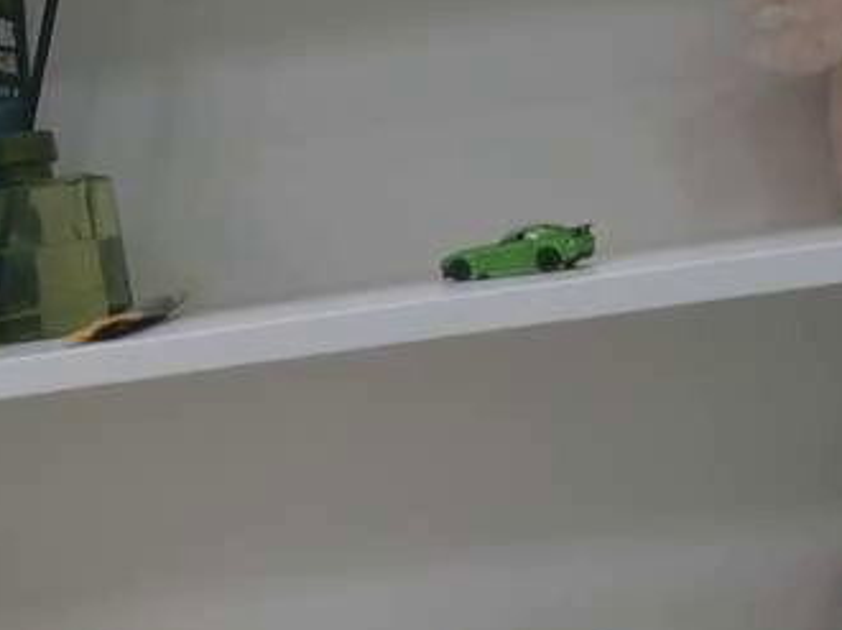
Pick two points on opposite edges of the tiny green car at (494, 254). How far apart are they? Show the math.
True span ~ 8.3 cm
Opposite edges: (438, 262), (595, 241)
Apparent span = sqrt((595 - 438)**2 + (262 - 241)**2) = 158 px
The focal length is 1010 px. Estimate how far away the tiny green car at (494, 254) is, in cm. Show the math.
Distance = focal length * true span / apparent span = 1010 * 8.3 / 158 = 53.1 cm
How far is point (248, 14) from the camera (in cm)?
66.2
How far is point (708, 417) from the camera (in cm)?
70.0
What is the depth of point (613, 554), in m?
0.723
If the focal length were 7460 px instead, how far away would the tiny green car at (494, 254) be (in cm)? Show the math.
Distance = focal length * true span / apparent span = 7460 * 8.3 / 158 = 391.9 cm
